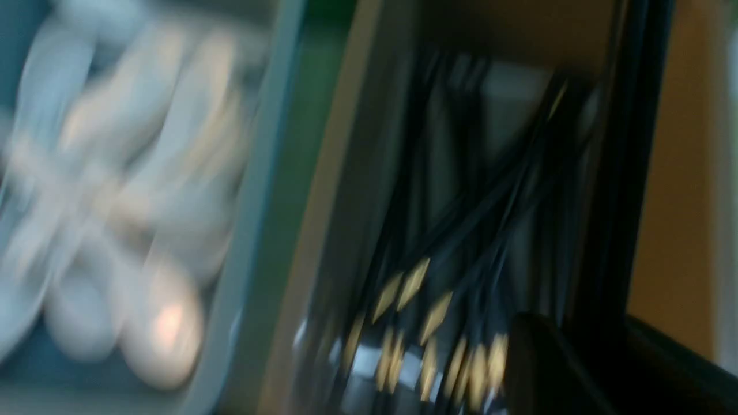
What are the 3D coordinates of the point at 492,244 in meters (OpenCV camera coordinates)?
(0.072, 0.018, 0.336)

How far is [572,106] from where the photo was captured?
1.207ft

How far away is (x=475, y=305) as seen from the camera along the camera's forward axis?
32.3 centimetres

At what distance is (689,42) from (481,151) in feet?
0.46

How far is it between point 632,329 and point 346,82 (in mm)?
219

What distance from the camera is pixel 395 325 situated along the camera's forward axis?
0.32 meters

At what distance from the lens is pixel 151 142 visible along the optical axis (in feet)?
1.11

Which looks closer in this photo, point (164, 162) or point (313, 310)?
point (313, 310)

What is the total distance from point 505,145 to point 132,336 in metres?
0.26

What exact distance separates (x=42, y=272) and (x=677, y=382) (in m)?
0.34

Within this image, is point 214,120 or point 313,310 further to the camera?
point 214,120

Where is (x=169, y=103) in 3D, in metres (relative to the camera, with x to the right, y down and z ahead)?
(-0.137, -0.074, 0.341)

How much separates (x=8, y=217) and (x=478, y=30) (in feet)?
1.11

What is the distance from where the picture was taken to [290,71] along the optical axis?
295 mm

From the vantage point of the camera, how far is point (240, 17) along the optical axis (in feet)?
1.21

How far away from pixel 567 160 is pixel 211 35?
255 millimetres

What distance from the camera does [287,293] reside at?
9.86 inches

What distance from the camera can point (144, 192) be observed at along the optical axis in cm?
31.9

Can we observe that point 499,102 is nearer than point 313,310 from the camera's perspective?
No

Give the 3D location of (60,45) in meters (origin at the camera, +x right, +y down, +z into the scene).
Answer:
(-0.226, -0.122, 0.372)

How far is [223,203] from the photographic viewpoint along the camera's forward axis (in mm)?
325
